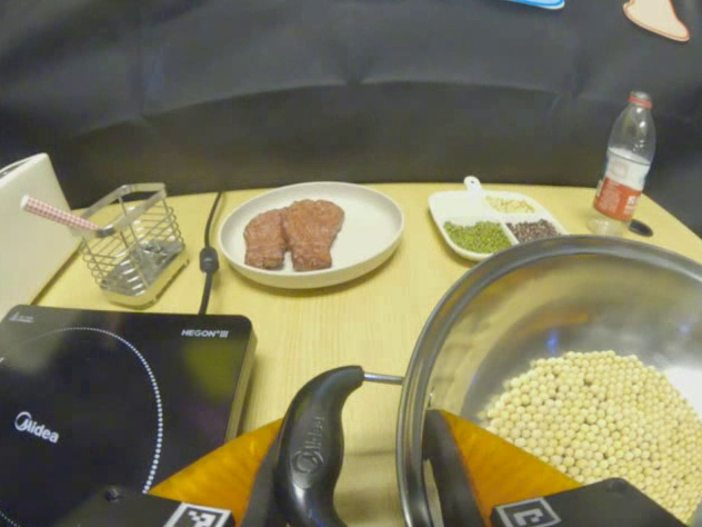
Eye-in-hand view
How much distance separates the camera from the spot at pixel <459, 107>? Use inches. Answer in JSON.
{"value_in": 18.0}
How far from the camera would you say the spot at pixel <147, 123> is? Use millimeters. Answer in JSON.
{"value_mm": 455}
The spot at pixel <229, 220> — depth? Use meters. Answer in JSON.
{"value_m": 0.431}
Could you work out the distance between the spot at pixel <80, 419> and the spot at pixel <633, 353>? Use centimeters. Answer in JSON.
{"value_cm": 39.4}
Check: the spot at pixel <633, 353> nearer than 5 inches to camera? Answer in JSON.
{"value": false}
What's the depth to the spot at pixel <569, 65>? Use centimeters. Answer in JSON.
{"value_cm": 39.8}
